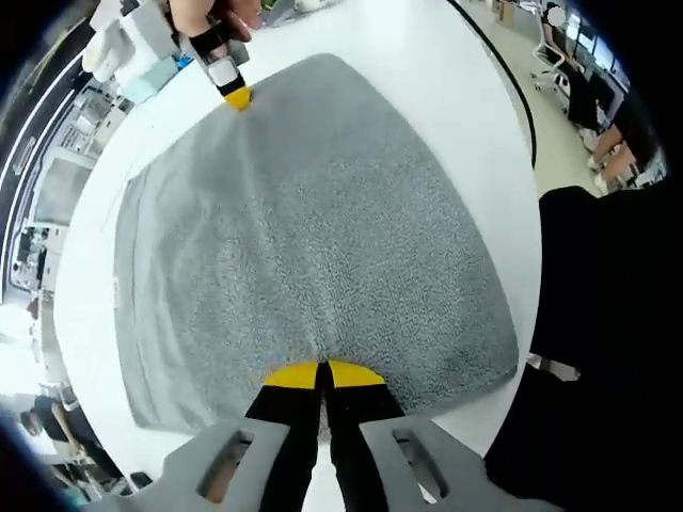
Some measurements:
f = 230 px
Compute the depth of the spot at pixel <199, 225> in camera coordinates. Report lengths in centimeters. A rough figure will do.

approx. 16 cm

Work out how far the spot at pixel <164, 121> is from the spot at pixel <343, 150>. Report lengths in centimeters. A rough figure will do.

approx. 40 cm

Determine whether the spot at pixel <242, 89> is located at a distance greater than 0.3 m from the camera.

no

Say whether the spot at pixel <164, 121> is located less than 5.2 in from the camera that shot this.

no

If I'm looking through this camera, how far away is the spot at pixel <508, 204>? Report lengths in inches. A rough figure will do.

approx. 5 in

